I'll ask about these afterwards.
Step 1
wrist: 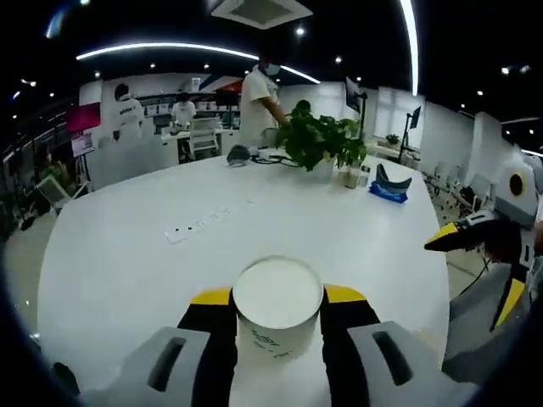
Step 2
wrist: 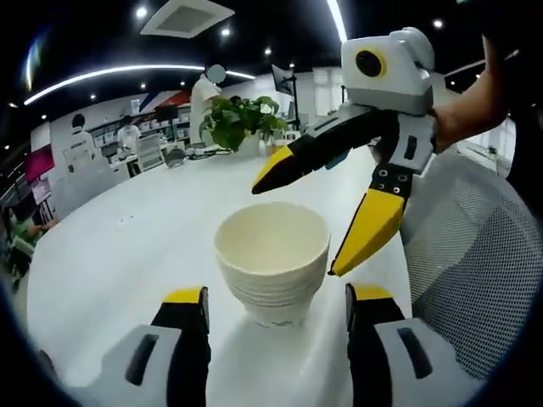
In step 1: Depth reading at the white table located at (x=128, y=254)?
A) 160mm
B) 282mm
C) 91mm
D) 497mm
B

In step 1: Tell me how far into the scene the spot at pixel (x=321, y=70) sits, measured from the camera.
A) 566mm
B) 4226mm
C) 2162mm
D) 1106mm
B

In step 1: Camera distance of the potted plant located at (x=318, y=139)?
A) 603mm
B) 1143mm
A

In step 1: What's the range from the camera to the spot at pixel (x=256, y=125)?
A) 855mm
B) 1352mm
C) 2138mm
B

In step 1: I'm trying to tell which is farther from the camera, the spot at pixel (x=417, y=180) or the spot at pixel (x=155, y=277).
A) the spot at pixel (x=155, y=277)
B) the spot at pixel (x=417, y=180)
B

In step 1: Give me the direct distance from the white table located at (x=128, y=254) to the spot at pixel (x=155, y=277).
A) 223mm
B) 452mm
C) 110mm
C

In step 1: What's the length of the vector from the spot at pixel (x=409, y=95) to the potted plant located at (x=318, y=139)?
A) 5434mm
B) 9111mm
A

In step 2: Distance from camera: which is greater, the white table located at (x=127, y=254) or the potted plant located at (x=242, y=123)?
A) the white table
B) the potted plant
B

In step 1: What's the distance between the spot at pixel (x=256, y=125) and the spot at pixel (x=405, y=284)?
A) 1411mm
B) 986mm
A

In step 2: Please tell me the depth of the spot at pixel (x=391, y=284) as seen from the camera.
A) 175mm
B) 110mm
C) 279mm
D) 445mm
A

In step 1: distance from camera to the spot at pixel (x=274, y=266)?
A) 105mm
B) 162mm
A

